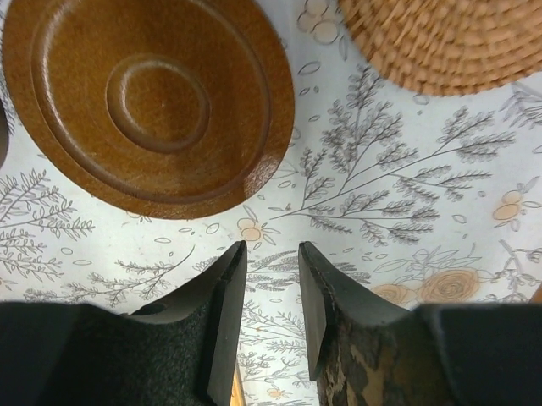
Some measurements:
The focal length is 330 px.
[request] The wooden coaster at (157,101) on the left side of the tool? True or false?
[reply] true
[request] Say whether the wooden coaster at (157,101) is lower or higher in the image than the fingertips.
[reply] The wooden coaster at (157,101) is higher in the image.
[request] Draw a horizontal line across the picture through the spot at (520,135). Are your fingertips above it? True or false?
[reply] False.
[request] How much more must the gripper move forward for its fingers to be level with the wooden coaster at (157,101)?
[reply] About 35 millimetres, forward only.
